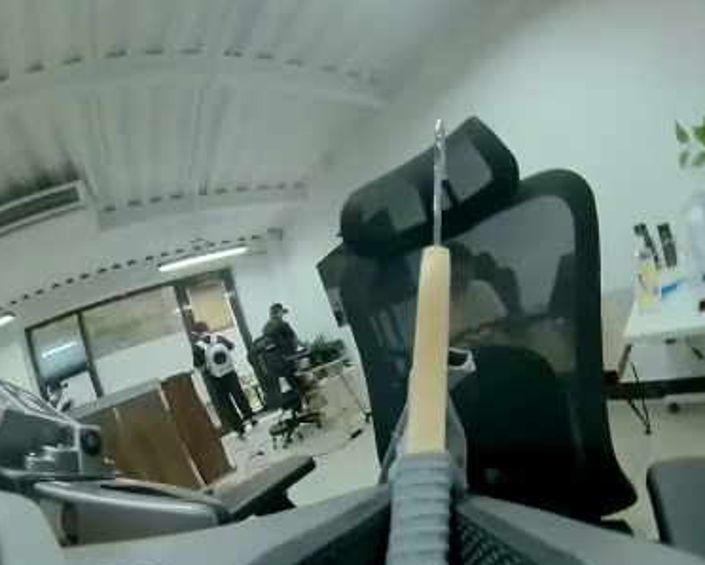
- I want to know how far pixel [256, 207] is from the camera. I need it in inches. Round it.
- approx. 151 in
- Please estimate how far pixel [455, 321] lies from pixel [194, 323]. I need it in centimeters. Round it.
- approx. 473 cm
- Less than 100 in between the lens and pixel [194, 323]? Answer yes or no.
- no
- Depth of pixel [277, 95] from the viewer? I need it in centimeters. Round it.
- approx. 226 cm
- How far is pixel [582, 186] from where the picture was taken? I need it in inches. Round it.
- approx. 13 in
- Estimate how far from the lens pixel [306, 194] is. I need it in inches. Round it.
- approx. 154 in
